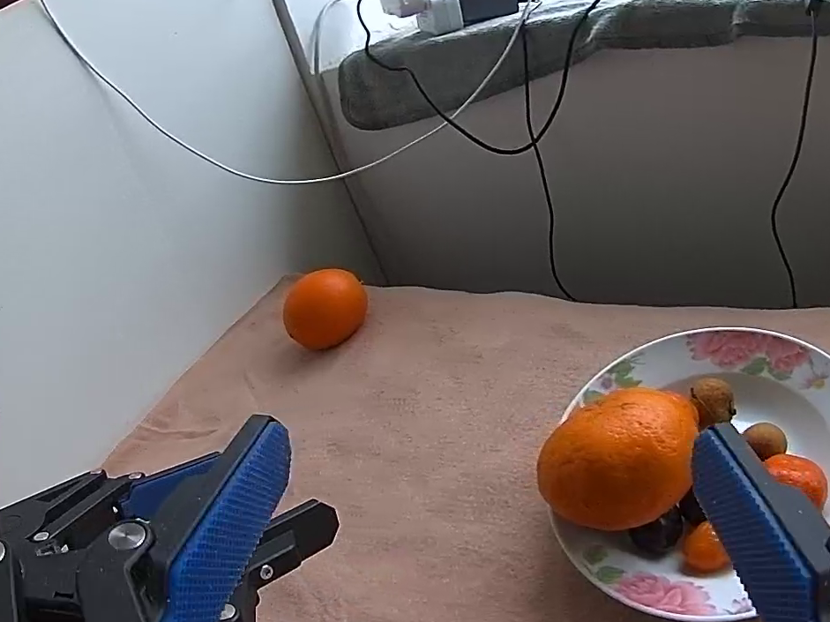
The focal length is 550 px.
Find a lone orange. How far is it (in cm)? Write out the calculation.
Location: (325, 309)
Edge pixels: (282, 310), (368, 310)
Apparent span = 368 - 282 = 86 px
Physical span ≈ 7.4 cm
Depth = focal length × physical span / apparent span = 550 × 7.4 / 86 = 47.3 cm
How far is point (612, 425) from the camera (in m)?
0.213
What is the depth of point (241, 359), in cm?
47.1
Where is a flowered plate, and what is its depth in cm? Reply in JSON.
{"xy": [823, 417], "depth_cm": 24.5}
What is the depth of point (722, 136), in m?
0.420
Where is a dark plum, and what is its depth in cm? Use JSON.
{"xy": [660, 532], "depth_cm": 22.6}
